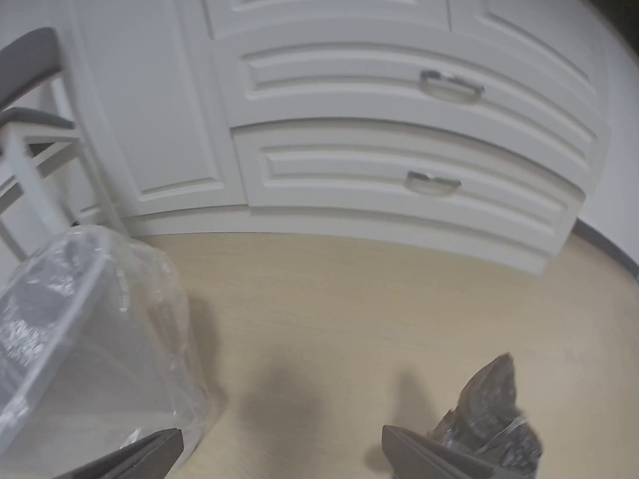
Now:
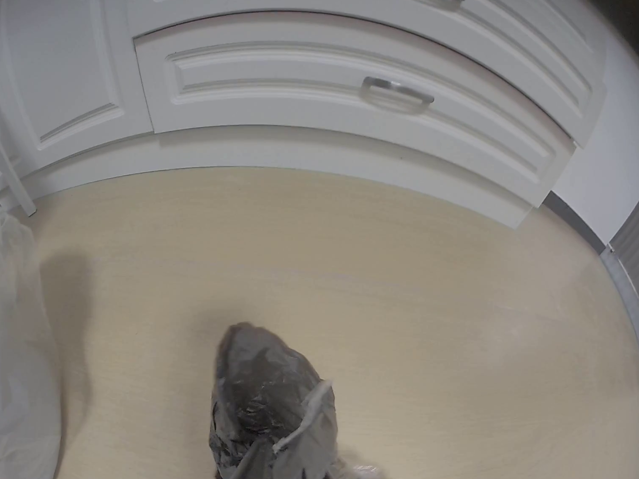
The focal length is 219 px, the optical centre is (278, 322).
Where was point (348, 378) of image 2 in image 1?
[393, 393]
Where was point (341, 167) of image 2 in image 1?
[391, 237]
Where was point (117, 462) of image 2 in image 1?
[248, 438]
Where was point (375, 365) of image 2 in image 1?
[410, 386]
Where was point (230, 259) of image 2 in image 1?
[319, 315]
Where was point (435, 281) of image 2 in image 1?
[457, 331]
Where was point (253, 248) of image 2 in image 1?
[333, 307]
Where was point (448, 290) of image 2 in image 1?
[466, 337]
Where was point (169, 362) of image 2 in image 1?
[285, 378]
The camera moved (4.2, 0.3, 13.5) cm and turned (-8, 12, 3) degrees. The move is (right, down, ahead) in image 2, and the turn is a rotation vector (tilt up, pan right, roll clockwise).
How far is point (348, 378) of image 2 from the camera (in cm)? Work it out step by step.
Match in image 1: (393, 393)
Lens distortion: too large to triangulate
Depth ≈ 17.3 cm
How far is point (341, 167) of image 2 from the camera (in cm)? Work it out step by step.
Match in image 1: (391, 237)
Lens distortion: too large to triangulate
Depth ≈ 33.9 cm
